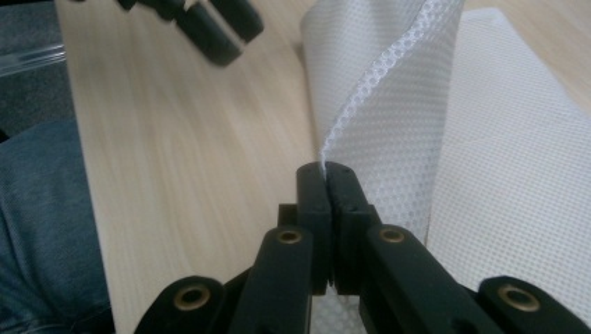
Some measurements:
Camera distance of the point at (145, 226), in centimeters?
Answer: 20.1 centimeters
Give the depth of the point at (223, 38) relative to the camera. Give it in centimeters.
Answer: 18.8 centimeters
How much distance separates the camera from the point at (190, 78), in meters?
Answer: 0.257 meters
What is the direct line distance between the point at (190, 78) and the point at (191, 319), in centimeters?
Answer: 24.0 centimeters
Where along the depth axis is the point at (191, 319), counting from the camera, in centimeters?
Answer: 5.2 centimeters
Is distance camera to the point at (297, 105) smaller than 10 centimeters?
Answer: no
